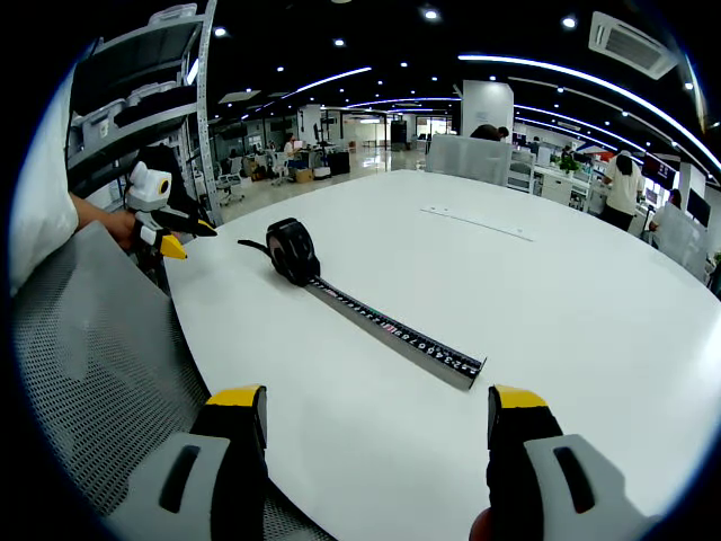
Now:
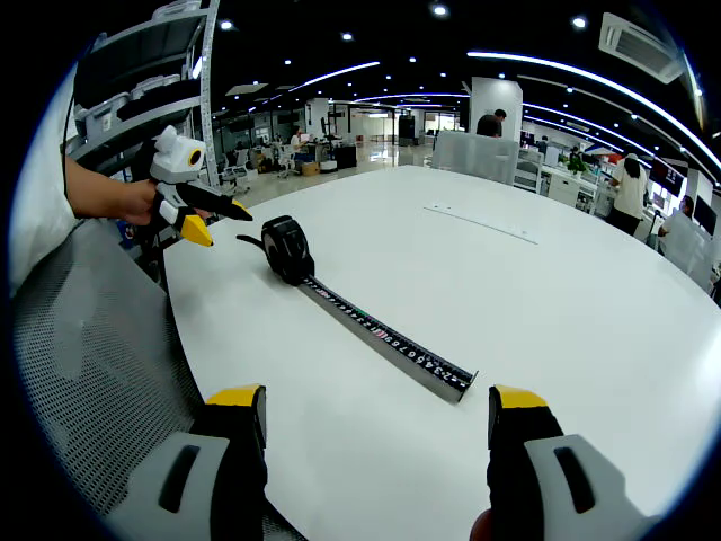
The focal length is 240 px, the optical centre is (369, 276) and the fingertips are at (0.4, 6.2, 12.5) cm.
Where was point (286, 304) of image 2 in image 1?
[293, 304]
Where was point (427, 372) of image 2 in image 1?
[437, 362]
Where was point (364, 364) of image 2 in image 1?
[371, 360]
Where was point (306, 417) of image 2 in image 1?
[307, 417]
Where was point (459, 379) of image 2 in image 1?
[468, 366]
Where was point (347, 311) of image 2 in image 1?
[355, 308]
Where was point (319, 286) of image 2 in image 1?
[326, 286]
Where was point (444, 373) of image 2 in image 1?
[454, 362]
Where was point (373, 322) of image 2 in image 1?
[382, 318]
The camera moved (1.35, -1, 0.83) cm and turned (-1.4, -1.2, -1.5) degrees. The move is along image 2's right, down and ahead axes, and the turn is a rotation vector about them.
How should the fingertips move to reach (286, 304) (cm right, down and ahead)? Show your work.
Match in image 1: (293, 304)
Lens distortion: too large to triangulate
Estimated depth ≈ 29.2 cm
Right of the camera ≈ -10.6 cm
Down from the camera ≈ 3.6 cm
From the fingertips = (right, down, depth) − fingertips = (-10.6, 3.6, 29.2) − (0.4, 6.2, 12.5) = (-11.0, -2.6, 16.7) cm
Between the fingers? no
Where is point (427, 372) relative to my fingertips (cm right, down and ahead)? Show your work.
Match in image 1: (437, 362)
Lens distortion: too large to triangulate
Estimated depth ≈ 19.5 cm
Right of the camera ≈ 5.1 cm
Down from the camera ≈ 8.5 cm
From the fingertips = (right, down, depth) − fingertips = (5.1, 8.5, 19.5) − (0.4, 6.2, 12.5) = (4.7, 2.3, 7.0) cm
Between the fingers? no
